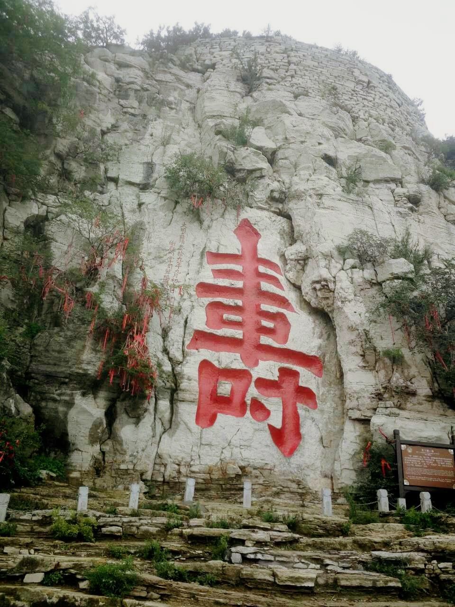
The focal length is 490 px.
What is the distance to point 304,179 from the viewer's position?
13.0 m

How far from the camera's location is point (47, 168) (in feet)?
38.4

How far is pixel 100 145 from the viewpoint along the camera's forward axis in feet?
43.0

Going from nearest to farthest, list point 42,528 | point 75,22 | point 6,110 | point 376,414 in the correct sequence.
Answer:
point 42,528 → point 376,414 → point 6,110 → point 75,22

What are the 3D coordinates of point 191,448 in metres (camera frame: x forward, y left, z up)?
(8.87, 0.65, -2.64)

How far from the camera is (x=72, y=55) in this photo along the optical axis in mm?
12109

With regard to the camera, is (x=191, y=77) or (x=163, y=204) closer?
(x=163, y=204)

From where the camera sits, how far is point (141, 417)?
889cm

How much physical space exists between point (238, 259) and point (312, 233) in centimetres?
196

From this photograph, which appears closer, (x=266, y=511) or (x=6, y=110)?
(x=266, y=511)

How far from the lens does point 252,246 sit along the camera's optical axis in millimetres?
11695

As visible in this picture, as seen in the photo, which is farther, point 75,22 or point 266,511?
point 75,22

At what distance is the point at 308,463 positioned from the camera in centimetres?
923

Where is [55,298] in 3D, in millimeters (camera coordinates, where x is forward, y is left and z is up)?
(9438, 3329, 105)

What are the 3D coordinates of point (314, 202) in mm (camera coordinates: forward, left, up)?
(12430, -2214, 2564)

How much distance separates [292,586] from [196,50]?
17.8 meters

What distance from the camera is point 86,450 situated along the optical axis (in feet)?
27.3

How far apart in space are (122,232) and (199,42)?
11.3 m

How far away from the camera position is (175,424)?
29.7ft

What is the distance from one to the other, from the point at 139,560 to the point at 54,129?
33.1 feet

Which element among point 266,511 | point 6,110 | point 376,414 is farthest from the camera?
point 6,110

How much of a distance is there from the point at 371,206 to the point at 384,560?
9.16 meters

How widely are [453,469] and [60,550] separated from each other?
6.33 meters
